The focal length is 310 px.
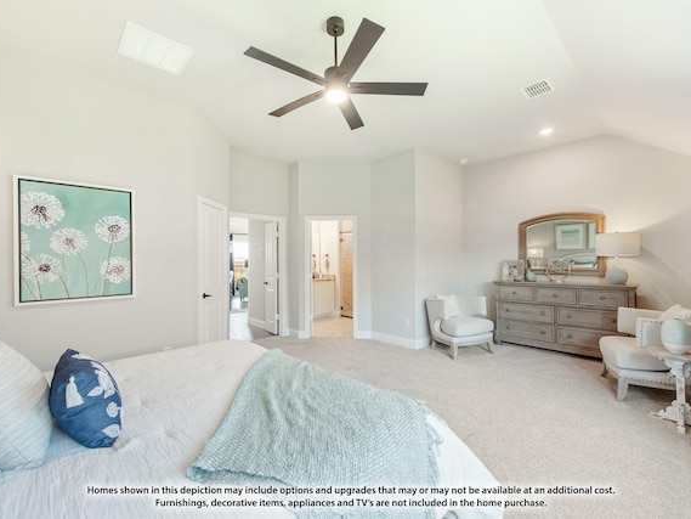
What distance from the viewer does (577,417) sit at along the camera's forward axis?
8.12 feet

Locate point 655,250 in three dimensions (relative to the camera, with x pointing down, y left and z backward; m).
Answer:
(-0.11, -3.80, -3.78)

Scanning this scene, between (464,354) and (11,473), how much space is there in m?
4.19

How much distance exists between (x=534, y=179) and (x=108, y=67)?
17.3 ft

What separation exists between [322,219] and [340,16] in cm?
328

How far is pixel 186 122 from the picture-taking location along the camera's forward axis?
329 cm

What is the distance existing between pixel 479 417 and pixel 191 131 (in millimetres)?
3851

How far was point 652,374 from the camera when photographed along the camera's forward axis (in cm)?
260

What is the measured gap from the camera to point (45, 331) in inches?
98.3

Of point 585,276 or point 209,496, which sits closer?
point 209,496

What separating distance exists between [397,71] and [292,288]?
364 centimetres

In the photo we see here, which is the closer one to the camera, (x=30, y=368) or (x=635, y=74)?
(x=30, y=368)

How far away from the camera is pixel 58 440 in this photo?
3.74 feet

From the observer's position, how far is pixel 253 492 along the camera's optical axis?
0.89 metres

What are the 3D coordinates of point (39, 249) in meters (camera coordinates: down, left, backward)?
(-0.08, 2.34, -2.44)

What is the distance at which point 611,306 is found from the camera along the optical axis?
12.1 ft

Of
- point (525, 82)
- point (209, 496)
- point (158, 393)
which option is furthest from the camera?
point (525, 82)

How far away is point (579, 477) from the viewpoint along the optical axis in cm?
183

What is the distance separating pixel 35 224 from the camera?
2.43 m

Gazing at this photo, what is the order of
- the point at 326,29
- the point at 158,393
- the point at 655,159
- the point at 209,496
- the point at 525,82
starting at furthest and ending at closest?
the point at 655,159 > the point at 525,82 > the point at 326,29 > the point at 158,393 > the point at 209,496

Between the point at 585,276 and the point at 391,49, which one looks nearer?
the point at 391,49

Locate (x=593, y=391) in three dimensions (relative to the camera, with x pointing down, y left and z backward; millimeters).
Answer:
(1254, -2351, -2931)

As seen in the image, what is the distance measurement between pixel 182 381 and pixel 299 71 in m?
1.97
